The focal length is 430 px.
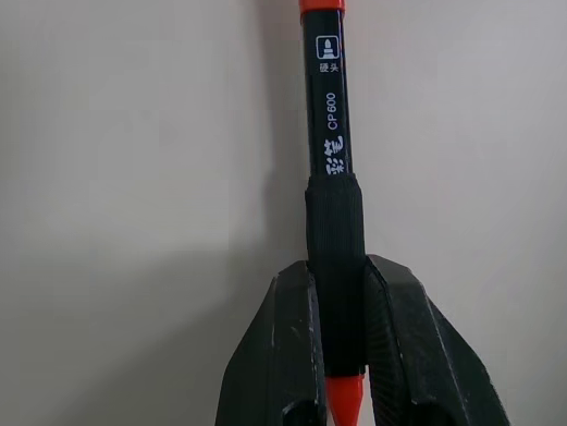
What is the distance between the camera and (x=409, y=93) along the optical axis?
0.366 ft

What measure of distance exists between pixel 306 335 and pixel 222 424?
0.060 ft

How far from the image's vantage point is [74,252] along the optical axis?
0.094 m

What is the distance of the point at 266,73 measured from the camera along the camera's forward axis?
10.5 cm

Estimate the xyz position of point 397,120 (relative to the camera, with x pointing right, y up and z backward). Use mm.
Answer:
(29, 24, -110)

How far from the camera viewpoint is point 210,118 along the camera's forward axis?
10.2cm

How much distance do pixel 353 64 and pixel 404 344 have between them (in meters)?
0.073

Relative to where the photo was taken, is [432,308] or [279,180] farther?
[279,180]

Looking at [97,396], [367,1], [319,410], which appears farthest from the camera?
[367,1]

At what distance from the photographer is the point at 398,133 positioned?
110 millimetres

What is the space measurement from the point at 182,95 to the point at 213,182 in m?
0.022

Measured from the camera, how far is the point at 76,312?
0.304 ft

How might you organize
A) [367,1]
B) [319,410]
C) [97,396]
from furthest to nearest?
[367,1] > [97,396] > [319,410]

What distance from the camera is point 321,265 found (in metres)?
0.093

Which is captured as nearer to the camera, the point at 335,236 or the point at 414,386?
the point at 414,386

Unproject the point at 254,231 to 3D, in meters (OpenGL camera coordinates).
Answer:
(-0.007, -0.005, -0.101)

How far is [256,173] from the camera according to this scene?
0.103 meters

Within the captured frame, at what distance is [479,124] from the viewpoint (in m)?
0.116

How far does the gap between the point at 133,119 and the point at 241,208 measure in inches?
1.25

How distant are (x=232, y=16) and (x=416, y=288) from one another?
0.076 metres

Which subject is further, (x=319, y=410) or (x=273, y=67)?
(x=273, y=67)

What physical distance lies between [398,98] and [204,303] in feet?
0.231

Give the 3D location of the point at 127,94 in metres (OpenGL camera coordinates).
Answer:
(-0.035, 0.027, -0.100)
